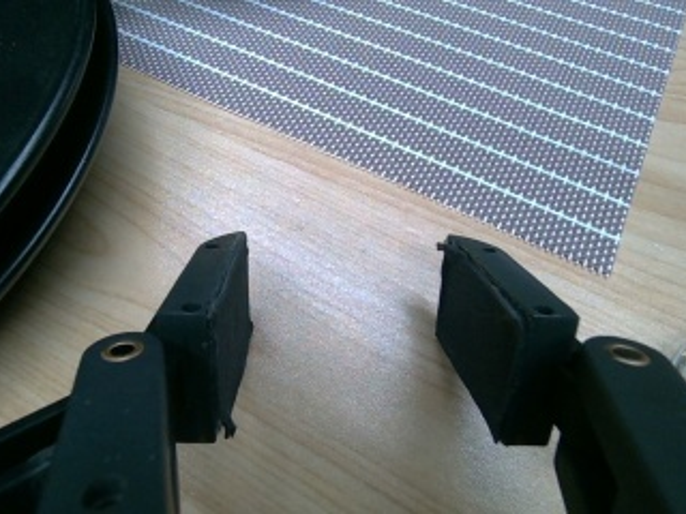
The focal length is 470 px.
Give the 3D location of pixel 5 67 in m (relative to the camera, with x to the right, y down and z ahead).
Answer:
(-0.088, -0.049, 0.114)

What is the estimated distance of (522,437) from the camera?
7.3 centimetres

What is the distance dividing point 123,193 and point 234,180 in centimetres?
3.1

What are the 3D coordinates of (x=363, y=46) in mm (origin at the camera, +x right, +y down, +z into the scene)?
(7, -73, 161)

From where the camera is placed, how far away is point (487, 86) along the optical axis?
15.4 centimetres

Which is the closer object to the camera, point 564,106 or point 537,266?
point 537,266

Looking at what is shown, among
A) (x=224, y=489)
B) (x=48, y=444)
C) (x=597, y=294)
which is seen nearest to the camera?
(x=48, y=444)

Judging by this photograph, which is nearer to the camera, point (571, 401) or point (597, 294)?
point (571, 401)

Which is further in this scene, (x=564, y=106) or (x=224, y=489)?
(x=564, y=106)

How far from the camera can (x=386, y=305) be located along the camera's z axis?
0.371 ft

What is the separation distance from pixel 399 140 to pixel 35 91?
9.5 cm

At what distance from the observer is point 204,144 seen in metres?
0.135

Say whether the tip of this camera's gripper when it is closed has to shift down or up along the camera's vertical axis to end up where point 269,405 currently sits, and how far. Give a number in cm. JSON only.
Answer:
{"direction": "down", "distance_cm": 2.5}

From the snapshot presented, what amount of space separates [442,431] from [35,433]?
0.075m

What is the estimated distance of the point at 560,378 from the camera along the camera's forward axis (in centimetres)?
6.8

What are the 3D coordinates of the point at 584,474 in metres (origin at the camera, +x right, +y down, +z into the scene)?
(0.031, 0.029, 0.063)

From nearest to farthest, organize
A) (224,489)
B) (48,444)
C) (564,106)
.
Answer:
(48,444), (224,489), (564,106)

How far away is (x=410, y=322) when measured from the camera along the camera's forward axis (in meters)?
0.111

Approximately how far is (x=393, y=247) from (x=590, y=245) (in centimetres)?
5.1

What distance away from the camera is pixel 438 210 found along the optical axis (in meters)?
0.128

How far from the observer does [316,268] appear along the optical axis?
0.116 m

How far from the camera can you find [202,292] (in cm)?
7.3

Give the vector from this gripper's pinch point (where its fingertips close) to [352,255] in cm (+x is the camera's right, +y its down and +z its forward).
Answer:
(0.2, -0.7, 0.6)

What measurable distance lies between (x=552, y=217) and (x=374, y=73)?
72 millimetres

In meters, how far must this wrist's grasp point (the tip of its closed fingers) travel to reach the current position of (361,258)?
0.010

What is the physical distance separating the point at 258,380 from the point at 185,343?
37 millimetres

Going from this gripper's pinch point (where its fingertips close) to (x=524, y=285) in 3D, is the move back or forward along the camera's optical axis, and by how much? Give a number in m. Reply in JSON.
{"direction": "back", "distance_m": 0.038}
